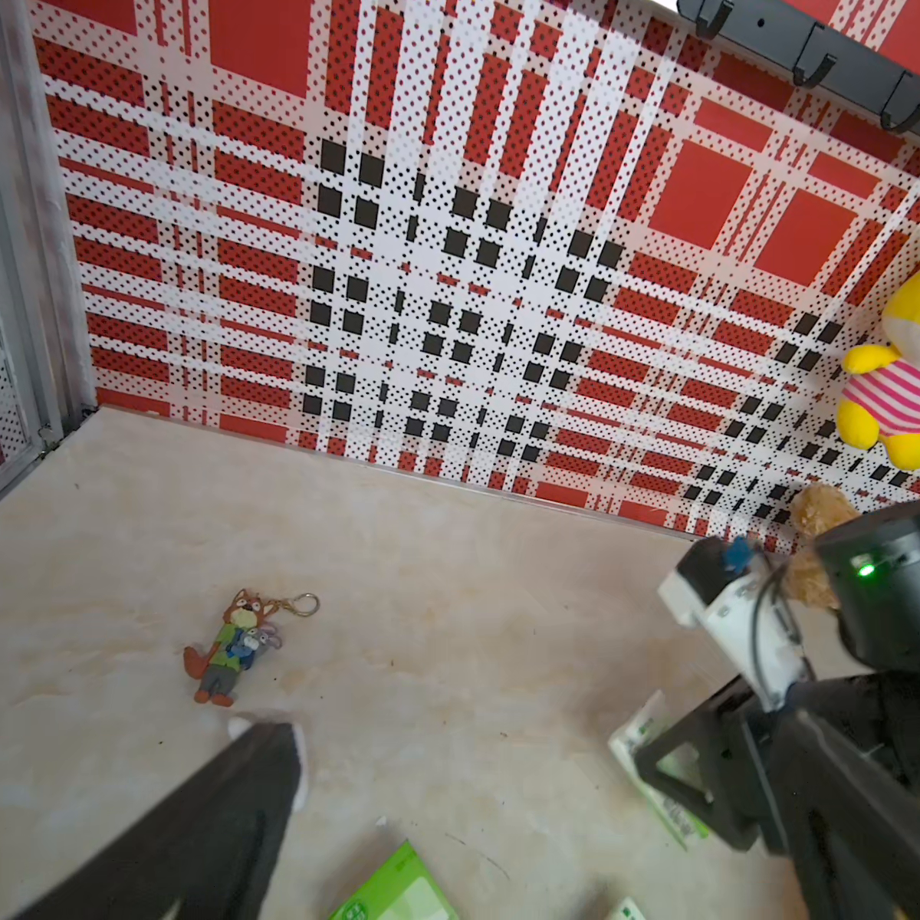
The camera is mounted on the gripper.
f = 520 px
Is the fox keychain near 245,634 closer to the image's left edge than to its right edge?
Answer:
yes
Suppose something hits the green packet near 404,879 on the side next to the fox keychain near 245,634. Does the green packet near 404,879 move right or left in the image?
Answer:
right
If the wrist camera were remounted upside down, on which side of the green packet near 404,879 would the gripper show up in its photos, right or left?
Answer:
left
